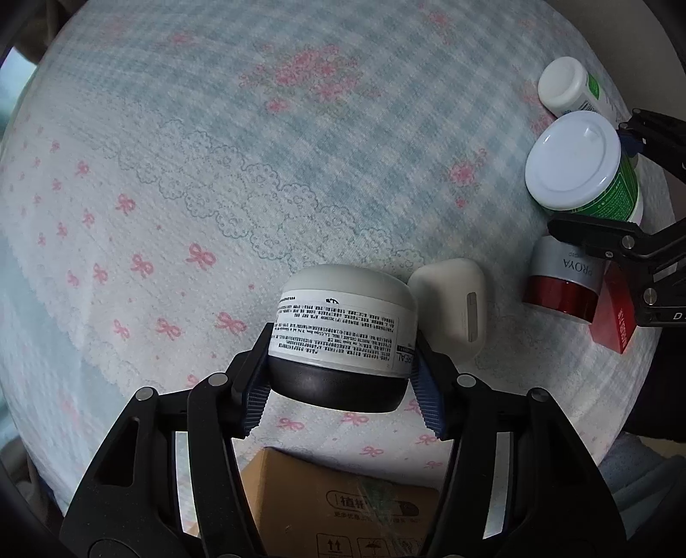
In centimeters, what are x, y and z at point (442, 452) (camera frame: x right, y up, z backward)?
(7.7, -14.6, -15.4)

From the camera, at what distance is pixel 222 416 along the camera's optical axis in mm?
60

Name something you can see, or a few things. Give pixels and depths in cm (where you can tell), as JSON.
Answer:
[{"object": "white earbud case", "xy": [455, 301], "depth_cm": 11.8}, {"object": "red box", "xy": [618, 318]}, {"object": "cardboard box", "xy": [335, 507]}, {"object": "grey-white jar", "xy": [343, 318], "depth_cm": 7.9}, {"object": "checked cloth", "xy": [300, 172], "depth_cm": 11.8}]

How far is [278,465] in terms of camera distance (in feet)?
0.421

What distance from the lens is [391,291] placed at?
87 millimetres

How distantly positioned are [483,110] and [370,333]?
13.9 cm

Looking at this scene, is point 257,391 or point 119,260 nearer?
point 257,391

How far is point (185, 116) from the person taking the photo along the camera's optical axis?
0.108 m

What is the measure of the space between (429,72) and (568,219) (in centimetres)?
10.7

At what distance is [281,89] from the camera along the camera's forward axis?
11.1 cm

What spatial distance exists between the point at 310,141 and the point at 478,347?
5.36 inches

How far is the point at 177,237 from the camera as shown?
0.381 feet

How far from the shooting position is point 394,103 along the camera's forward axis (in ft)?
0.381

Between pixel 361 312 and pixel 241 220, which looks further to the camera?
pixel 241 220

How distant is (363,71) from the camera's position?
4.42 inches

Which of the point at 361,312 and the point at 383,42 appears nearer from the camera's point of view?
the point at 361,312

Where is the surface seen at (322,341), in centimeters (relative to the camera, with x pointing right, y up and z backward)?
(-0.6, -2.4, -7.7)

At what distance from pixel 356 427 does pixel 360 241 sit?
0.115 m
